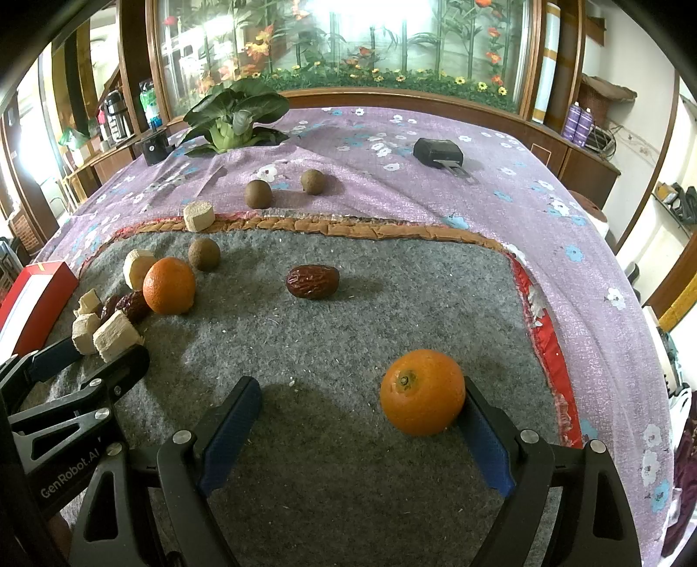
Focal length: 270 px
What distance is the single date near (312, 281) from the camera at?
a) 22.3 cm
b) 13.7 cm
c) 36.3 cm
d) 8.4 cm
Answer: b) 13.7 cm
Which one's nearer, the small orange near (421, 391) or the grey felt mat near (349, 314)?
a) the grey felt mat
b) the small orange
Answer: b) the small orange
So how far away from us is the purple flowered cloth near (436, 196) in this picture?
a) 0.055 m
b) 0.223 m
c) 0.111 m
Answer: b) 0.223 m
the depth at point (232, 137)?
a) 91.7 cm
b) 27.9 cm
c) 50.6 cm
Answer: b) 27.9 cm
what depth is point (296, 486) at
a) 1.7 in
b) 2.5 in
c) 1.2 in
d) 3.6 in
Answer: d) 3.6 in
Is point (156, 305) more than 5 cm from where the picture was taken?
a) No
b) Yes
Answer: b) Yes
